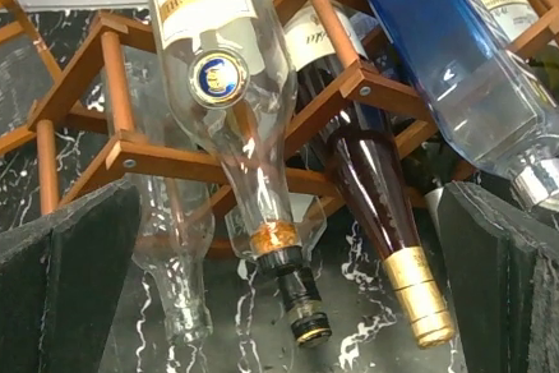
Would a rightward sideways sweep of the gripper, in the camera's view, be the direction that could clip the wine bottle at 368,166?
yes
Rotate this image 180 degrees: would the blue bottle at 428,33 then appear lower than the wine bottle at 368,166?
yes
